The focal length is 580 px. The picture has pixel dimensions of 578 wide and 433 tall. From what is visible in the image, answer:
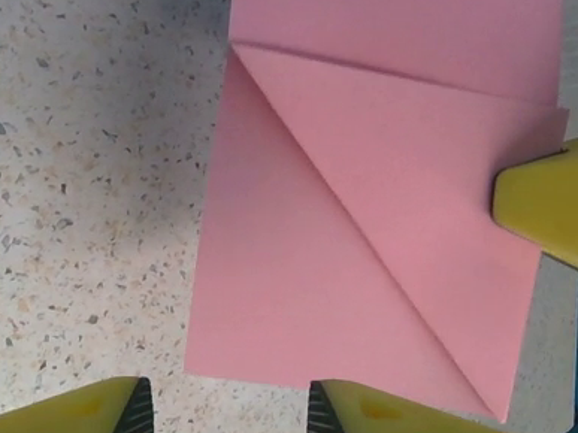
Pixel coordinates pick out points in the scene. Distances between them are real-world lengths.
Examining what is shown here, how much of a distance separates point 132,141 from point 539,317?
1.454 ft

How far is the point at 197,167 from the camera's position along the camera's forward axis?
0.235 m

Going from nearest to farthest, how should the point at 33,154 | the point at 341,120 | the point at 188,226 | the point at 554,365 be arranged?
1. the point at 341,120
2. the point at 33,154
3. the point at 188,226
4. the point at 554,365

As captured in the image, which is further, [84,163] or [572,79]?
[572,79]

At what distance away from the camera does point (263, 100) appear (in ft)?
0.522

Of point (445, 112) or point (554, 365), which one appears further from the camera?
point (554, 365)

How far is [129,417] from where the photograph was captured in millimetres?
74

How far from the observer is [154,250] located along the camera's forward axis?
22.1 cm

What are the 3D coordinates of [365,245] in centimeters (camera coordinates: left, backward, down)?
(-2.1, -16.6, 0.8)

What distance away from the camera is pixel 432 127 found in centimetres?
16.3

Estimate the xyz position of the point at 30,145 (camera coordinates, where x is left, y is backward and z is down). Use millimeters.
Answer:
(84, -181, -23)

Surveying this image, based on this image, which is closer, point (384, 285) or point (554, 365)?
point (384, 285)

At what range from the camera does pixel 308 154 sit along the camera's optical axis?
0.160m

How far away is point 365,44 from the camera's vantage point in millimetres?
160

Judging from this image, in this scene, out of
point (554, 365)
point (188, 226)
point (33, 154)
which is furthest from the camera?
point (554, 365)

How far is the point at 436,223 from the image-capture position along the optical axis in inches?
6.54

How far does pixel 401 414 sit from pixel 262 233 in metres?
0.090

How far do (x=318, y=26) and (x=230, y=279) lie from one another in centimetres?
7.4

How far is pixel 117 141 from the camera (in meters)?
0.206

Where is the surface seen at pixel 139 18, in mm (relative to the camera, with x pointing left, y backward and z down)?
(56, -209, -74)

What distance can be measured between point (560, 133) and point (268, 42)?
0.084 m

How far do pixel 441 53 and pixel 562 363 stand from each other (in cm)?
51.1

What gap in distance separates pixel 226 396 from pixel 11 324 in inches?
4.20
